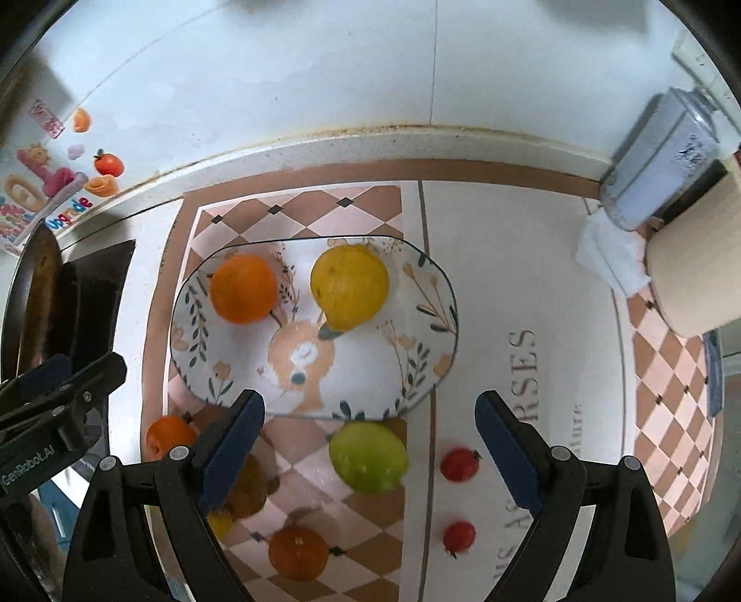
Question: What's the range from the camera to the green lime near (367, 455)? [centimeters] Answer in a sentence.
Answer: The camera sees the green lime near (367, 455) at a depth of 18.2 centimeters.

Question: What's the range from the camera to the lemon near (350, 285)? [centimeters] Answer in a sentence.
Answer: The camera sees the lemon near (350, 285) at a depth of 20.3 centimeters.

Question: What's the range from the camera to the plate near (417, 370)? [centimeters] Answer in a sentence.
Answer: The camera sees the plate near (417, 370) at a depth of 22.9 centimeters.

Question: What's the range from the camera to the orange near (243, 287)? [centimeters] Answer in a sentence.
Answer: The camera sees the orange near (243, 287) at a depth of 22.0 centimeters.

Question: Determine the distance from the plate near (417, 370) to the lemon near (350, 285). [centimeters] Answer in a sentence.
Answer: The real-world distance between the plate near (417, 370) and the lemon near (350, 285) is approximately 8.9 centimeters.

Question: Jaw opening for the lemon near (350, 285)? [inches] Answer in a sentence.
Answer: The true width of the lemon near (350, 285) is 2.3 inches.

